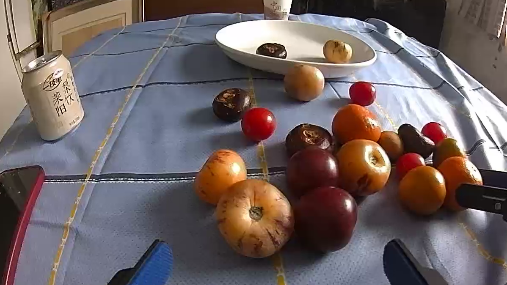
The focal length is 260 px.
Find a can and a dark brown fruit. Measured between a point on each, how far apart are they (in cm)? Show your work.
Can: pixel (59, 98), depth ≈ 19.2 cm
Dark brown fruit: pixel (230, 104), depth ≈ 24.4 cm
Gap in the image plane ≈ 18.3 cm
Depth gap = 24.4 − 19.2 = 5.2 cm
Straight-line distance = √(gap in the image plane² + depth gap²) = √(18.3² + 5.2²) = 19.0 cm
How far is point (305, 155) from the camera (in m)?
0.18
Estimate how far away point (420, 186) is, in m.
0.17
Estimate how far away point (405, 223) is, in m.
0.18
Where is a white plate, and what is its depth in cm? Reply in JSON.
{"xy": [303, 39], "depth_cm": 46.0}
